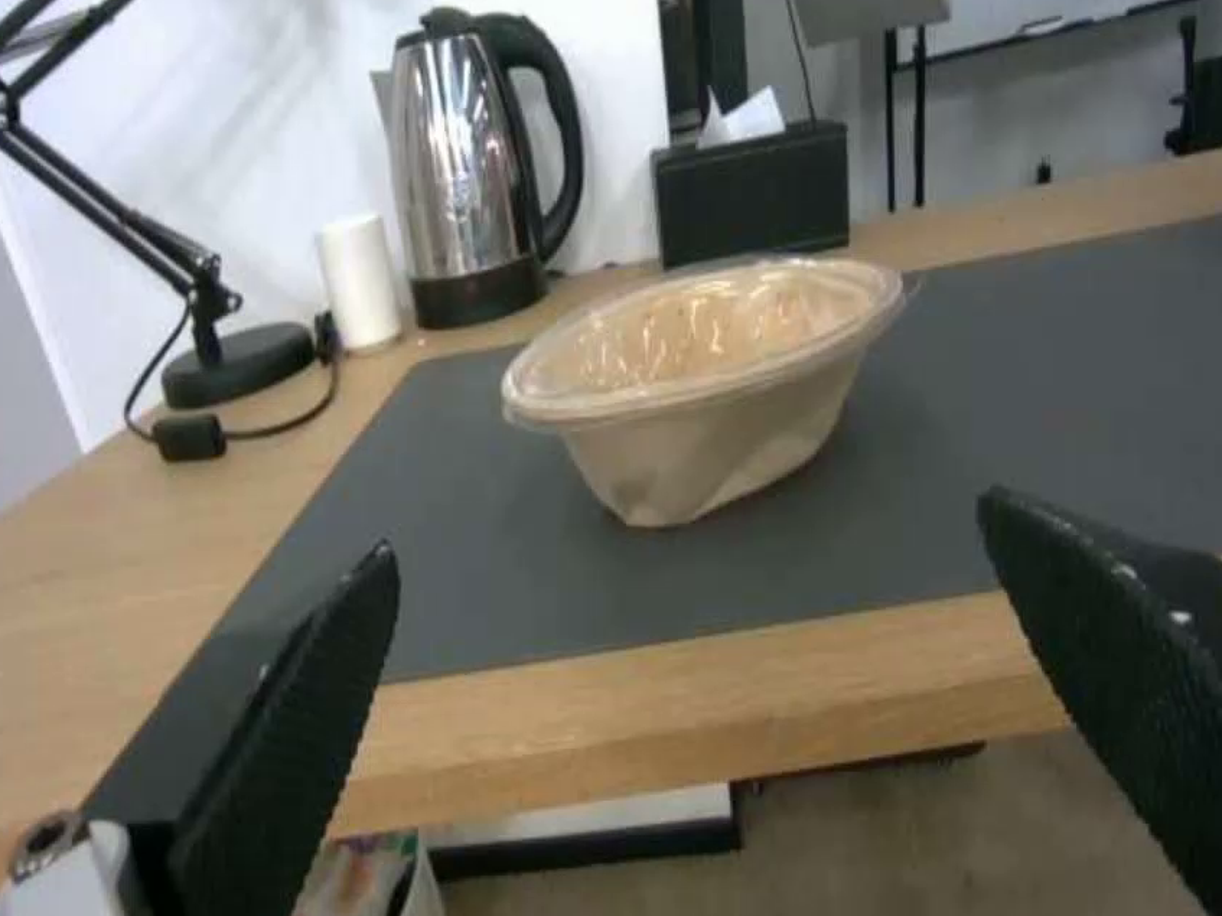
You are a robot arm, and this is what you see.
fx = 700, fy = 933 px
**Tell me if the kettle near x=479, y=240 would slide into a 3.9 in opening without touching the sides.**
No.

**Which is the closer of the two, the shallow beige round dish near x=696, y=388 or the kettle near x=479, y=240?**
The shallow beige round dish is closer.

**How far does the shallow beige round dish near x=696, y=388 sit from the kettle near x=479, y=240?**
They're about 49.3 cm apart.

